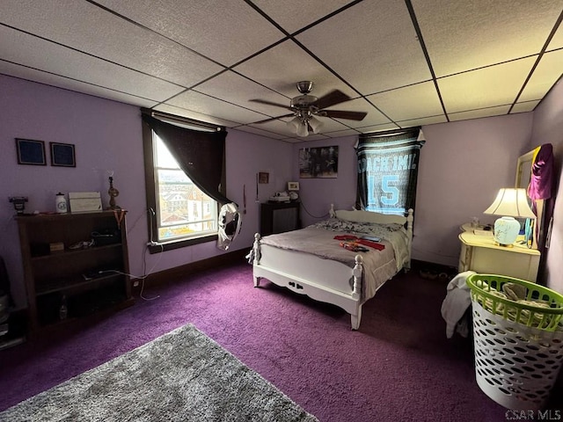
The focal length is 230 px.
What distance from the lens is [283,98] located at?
257cm

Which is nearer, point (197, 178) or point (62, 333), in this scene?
point (62, 333)

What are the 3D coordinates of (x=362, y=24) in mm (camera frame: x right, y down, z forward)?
(488, -1121, 1378)

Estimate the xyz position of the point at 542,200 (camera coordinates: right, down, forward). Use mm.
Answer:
(2464, -96, 2170)

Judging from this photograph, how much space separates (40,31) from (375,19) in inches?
82.0

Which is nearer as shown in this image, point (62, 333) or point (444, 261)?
point (62, 333)

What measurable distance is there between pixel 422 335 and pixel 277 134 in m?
3.82

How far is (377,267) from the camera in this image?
256cm

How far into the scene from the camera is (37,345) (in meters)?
2.03

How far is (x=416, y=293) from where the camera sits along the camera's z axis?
306 cm

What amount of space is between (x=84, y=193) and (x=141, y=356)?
176 cm

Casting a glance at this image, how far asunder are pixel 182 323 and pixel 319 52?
9.07 ft

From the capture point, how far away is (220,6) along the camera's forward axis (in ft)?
4.09

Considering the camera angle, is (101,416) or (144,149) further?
(144,149)

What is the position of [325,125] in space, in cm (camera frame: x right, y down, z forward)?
(72, -138, 371)

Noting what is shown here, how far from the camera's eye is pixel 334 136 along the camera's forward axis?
4.58 metres

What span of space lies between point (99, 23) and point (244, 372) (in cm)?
254

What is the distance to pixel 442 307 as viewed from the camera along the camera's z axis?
214 centimetres

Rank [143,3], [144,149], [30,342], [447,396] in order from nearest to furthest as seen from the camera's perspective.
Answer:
1. [143,3]
2. [447,396]
3. [30,342]
4. [144,149]

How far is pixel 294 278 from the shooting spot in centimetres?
275

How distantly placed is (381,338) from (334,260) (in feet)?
2.71

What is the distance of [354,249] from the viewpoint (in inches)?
104

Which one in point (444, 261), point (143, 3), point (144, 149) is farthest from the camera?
point (444, 261)
